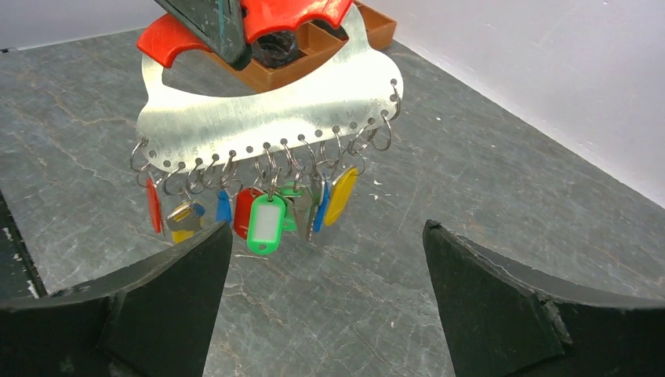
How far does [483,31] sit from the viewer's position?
623mm

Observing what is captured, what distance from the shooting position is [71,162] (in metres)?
0.388

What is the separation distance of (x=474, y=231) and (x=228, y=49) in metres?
0.365

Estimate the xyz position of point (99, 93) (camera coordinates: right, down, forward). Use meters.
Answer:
(-0.323, -0.135, 0.470)

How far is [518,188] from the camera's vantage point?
1.613ft

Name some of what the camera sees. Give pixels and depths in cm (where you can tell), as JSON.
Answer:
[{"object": "curved metal plate", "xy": [267, 118], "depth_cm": 18.5}, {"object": "red grip", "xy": [290, 16]}]

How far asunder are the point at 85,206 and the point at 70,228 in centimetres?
2.7

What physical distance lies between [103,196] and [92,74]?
23.9cm

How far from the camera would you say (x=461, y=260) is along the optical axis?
0.352 feet

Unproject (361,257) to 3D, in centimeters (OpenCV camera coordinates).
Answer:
(3.4, 7.4, 37.2)

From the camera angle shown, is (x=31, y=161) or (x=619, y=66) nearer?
(x=31, y=161)

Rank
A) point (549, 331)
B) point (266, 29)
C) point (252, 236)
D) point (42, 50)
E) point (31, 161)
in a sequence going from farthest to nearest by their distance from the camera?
1. point (42, 50)
2. point (31, 161)
3. point (252, 236)
4. point (266, 29)
5. point (549, 331)

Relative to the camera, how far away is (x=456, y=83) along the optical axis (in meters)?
0.658

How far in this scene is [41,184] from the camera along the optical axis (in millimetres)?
361

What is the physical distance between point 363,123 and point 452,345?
115 millimetres

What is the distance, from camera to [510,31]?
59.2 centimetres

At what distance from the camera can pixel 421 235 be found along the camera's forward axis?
0.406 m

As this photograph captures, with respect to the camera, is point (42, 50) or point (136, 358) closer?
point (136, 358)
